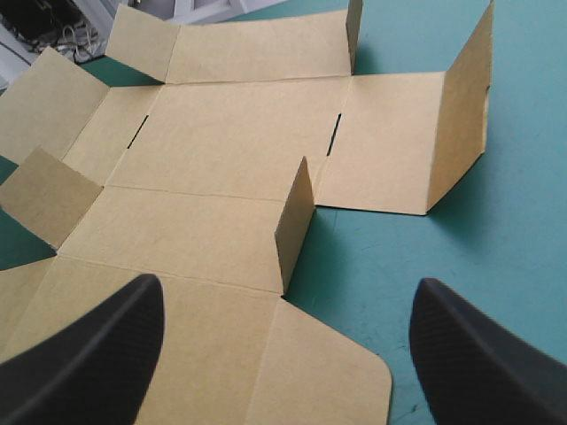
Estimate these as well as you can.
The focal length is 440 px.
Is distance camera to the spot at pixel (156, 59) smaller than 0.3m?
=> No.
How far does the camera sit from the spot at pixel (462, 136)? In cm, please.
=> About 35.1cm.
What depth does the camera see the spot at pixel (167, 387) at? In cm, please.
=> About 36.6cm.
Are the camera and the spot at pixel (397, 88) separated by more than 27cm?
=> Yes.
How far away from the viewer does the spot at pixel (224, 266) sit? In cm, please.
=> About 41.7cm.
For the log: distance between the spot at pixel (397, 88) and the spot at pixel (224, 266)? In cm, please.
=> About 26.6cm.
